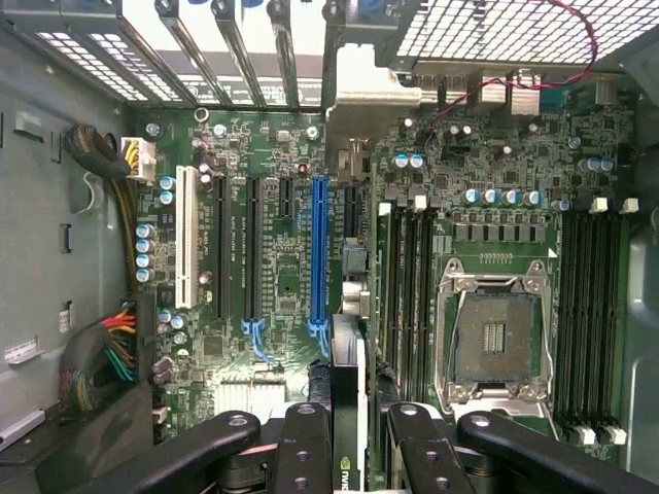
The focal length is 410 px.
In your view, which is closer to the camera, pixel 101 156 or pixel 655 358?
pixel 101 156

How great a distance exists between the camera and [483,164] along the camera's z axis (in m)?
0.261

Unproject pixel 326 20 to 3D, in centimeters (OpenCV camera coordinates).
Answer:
(-0.1, -8.6, 14.9)

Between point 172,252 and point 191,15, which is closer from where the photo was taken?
point 191,15

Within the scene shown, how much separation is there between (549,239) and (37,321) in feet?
0.953

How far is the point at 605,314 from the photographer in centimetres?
26.5

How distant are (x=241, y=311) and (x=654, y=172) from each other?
272 mm

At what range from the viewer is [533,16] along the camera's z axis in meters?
0.176

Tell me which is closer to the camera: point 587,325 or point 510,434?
point 510,434

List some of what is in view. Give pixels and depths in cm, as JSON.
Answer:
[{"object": "motherboard", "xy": [268, 155], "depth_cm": 25.6}, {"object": "gpu", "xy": [348, 395], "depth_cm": 12.8}, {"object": "empty processor socket", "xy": [494, 340], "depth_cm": 26.5}]

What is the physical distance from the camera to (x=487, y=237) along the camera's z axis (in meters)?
0.260

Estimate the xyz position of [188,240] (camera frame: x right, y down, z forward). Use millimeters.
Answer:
(-85, -7, 246)

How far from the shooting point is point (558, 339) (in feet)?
0.875

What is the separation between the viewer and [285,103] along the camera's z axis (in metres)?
0.244

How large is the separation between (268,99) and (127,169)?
8.8 centimetres

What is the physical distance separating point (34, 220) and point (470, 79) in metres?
0.241

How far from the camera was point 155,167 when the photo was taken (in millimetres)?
253

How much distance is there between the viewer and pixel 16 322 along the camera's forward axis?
16.5 centimetres
